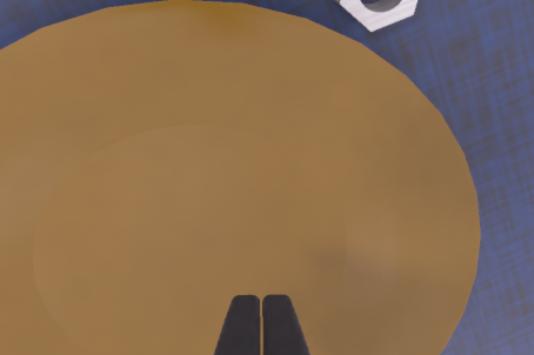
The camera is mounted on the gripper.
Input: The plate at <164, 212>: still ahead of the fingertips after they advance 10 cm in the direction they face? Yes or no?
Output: No.
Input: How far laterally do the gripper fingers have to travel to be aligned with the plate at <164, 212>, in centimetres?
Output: left by 3.7
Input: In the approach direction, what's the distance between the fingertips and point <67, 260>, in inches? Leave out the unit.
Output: 2.8
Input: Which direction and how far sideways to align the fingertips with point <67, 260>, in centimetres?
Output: left by 7.7
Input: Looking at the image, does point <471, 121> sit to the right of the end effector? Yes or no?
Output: Yes.
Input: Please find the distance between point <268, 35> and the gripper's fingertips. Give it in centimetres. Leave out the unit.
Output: 8.2
